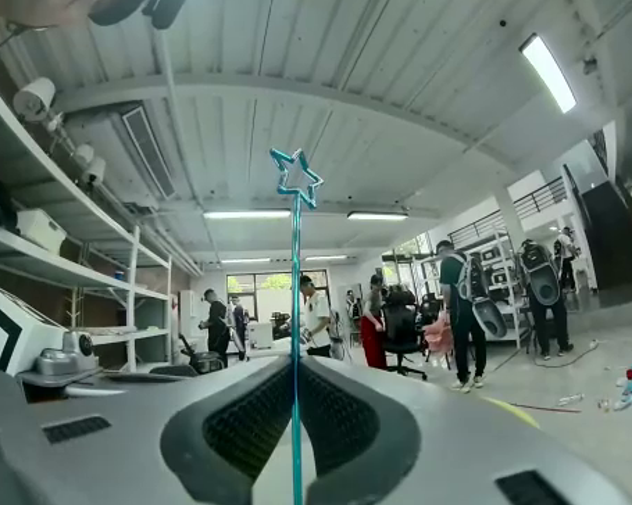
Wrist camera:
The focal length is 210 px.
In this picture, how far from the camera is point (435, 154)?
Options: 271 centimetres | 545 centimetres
271 centimetres
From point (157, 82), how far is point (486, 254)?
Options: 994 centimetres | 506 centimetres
506 centimetres
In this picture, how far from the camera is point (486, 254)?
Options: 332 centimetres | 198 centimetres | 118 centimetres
332 centimetres
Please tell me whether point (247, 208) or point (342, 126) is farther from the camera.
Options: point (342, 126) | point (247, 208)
point (247, 208)
